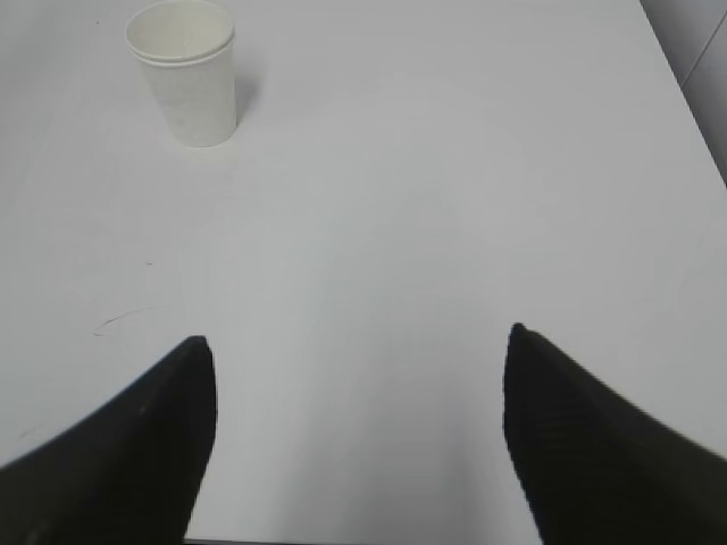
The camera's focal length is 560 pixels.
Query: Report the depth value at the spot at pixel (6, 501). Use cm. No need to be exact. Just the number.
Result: 7
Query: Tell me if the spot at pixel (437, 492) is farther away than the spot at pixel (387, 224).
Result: No
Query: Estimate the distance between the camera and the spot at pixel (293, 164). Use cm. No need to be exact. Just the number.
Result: 44
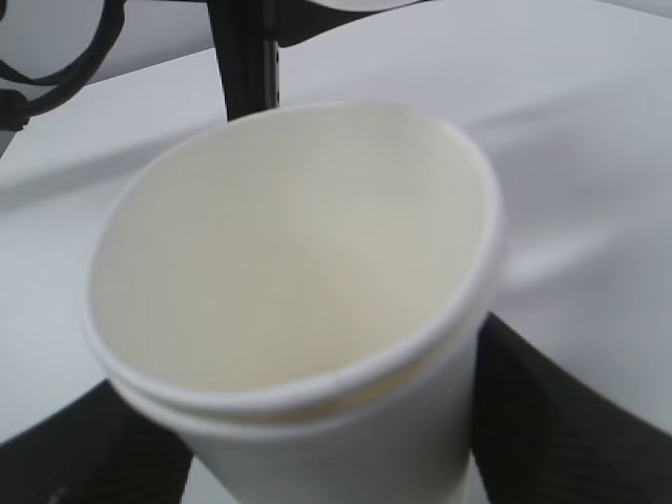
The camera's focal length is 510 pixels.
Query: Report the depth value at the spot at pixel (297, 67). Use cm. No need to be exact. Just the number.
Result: 57
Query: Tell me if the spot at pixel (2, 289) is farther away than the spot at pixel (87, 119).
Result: No
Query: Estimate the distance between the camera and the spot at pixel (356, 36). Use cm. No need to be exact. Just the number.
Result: 62
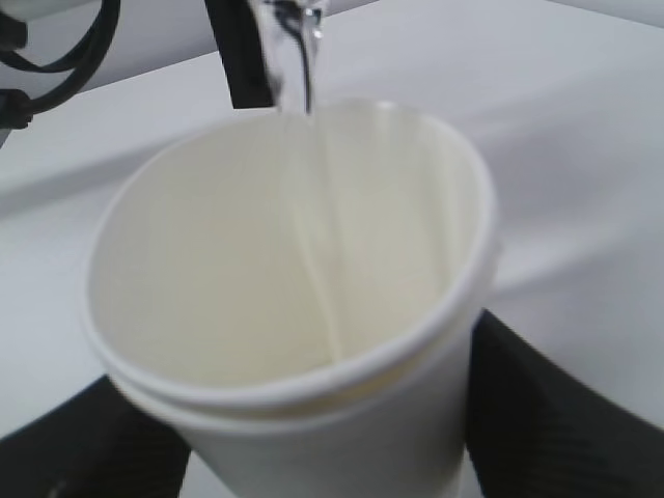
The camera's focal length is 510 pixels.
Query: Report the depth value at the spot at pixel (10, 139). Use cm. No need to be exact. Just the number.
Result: 60
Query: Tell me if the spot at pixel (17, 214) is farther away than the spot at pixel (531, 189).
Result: Yes
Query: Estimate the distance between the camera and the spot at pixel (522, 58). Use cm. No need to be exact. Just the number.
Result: 46
